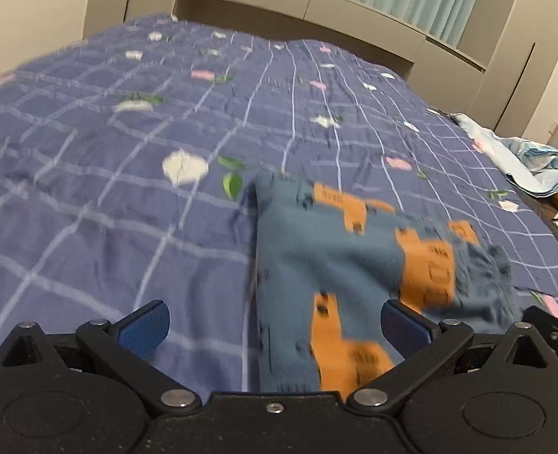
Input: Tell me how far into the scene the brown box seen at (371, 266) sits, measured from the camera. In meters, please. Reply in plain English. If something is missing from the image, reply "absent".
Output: absent
Input: Where in the image do you see the bed, and how far from the camera (in meters)? If something is missing from the image, reply "absent".
Output: (95, 206), 0.213 meters
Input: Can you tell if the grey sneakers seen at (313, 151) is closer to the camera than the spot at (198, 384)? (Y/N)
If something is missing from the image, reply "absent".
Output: absent
Input: For the spot at (501, 210) and the spot at (378, 236), which is farther from the camera? Reply in plain English.
Output: The spot at (501, 210), it's more distant.
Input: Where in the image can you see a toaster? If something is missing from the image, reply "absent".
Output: absent
